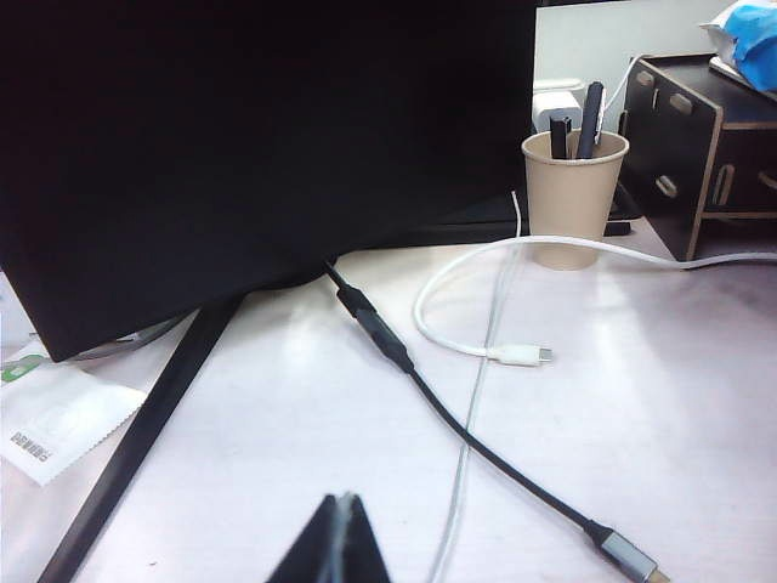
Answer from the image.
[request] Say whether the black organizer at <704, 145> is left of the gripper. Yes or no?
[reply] No
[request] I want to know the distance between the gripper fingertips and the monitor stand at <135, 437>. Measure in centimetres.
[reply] 26.4 cm
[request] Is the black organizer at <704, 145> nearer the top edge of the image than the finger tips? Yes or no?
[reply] Yes
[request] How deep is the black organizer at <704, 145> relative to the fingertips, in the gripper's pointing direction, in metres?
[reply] 0.320 m
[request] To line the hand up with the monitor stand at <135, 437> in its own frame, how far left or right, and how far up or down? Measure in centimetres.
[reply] Left: 14.2 cm, down: 14.5 cm
